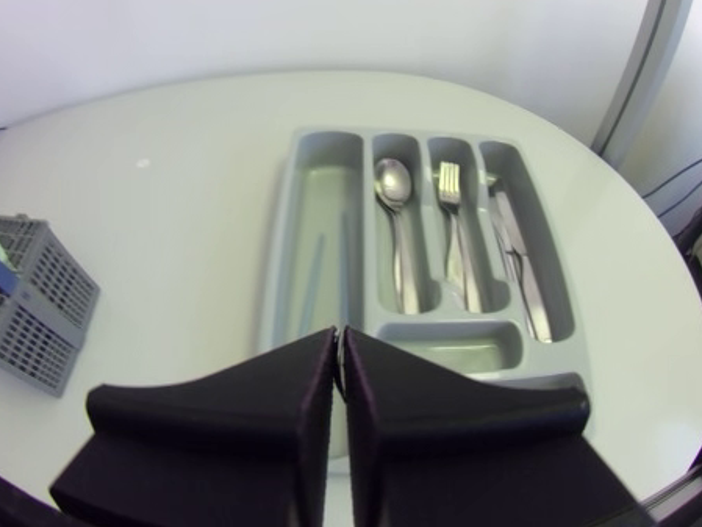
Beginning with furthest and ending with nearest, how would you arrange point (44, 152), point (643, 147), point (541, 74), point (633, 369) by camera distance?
1. point (643, 147)
2. point (541, 74)
3. point (44, 152)
4. point (633, 369)

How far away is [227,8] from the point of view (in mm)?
507

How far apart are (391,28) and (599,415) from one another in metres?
0.68

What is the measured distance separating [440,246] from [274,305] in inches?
7.24

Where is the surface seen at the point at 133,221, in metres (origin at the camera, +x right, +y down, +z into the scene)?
(-0.281, -0.051, 0.397)

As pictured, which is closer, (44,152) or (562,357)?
(562,357)

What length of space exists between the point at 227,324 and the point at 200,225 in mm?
137

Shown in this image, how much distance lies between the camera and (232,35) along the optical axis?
1.815ft

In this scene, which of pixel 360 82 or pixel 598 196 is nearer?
pixel 598 196

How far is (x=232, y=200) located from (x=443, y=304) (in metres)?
0.28

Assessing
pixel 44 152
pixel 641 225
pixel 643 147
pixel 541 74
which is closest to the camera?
pixel 641 225

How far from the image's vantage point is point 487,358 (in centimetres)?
29.6

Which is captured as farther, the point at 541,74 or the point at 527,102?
the point at 527,102

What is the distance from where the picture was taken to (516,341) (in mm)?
282

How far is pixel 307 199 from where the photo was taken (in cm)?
41.4

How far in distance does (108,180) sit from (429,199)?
46.5 centimetres

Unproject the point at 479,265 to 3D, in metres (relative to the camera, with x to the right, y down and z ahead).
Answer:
(0.127, 0.003, 0.338)

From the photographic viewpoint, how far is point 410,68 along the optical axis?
2.060 ft

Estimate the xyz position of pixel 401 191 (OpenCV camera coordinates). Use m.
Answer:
(0.057, -0.081, 0.394)

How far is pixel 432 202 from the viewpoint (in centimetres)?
38.3

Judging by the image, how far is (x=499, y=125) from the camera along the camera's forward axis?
0.52 metres

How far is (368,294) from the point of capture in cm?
29.4

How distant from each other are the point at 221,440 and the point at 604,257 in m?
0.48
